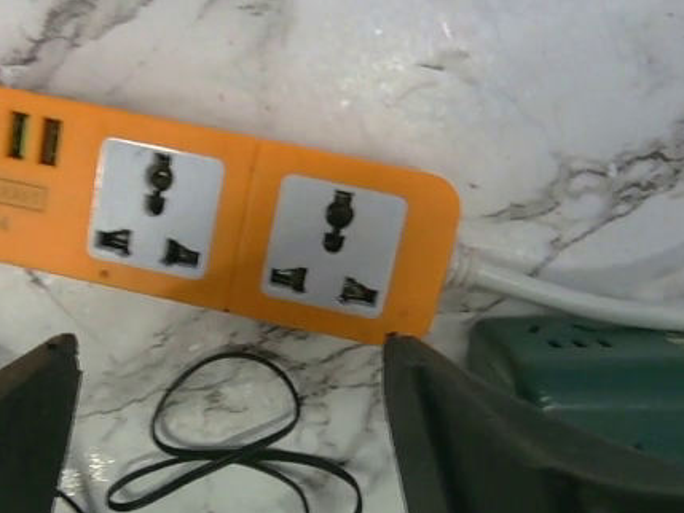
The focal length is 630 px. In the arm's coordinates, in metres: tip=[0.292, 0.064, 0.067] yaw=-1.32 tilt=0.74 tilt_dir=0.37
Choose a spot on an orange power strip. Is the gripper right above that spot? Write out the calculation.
Orange power strip: at (281, 234)
Spot straight below the gripper: (249, 330)
Error right in the image ≈ 0.010 m
Error up in the image ≈ 0.025 m
Image right, in the arm's axes = (cos(yaw), sin(yaw)) = (cos(-1.32), sin(-1.32)) = (0.248, -0.969)
Image up, in the arm's axes = (-sin(yaw), cos(yaw)) = (0.969, 0.248)
Move = error right × image right + error up × image up = 0.010 × (0.248, -0.969) + 0.025 × (0.969, 0.248) = (0.027, -0.003) m
Goal = tip + move = (0.292, 0.064) + (0.027, -0.003) = (0.319, 0.061) m
Distance to move = √(0.027² + (-0.003)²) = 0.027 m
Lined up (within 0.02 m)? 0.027 ≥ 0.02, so no
